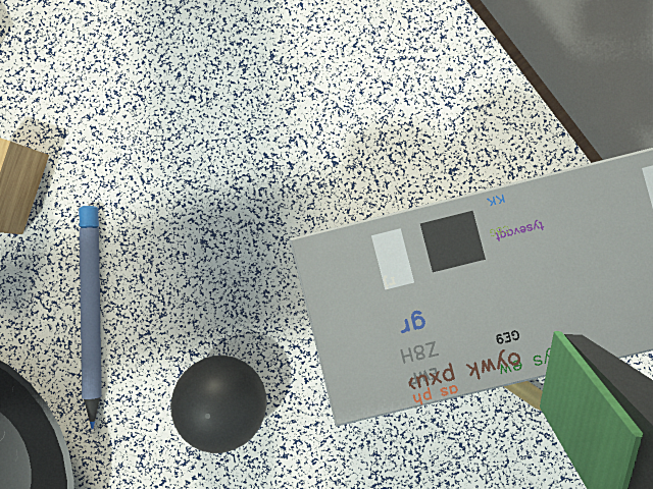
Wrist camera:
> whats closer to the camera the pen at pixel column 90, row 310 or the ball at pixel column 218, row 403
The ball.
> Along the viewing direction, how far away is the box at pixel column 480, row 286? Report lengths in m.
Approximately 0.179 meters.
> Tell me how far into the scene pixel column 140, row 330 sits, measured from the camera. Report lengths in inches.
Approximately 11.1 inches.
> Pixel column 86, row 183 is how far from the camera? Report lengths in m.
Approximately 0.285 meters.
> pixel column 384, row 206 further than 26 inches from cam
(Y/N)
N.
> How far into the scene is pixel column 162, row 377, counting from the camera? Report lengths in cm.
Approximately 28.1 centimeters.
